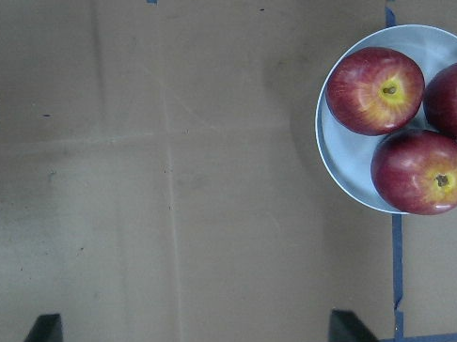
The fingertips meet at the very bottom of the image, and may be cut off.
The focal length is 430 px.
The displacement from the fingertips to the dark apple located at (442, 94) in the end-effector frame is 23.9 centimetres to the right, 10.0 centimetres up and 23.7 centimetres forward.
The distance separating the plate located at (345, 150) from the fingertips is 32.4 centimetres.
